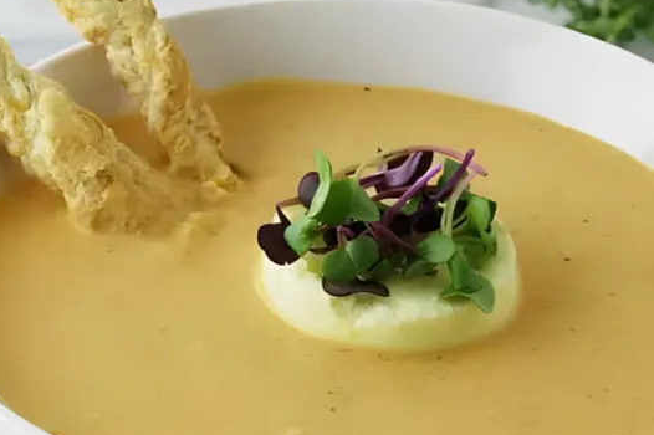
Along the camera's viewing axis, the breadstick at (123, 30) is 674 millimetres out.
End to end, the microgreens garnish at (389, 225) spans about 51 millimetres.
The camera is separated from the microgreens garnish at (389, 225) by 621 millimetres.
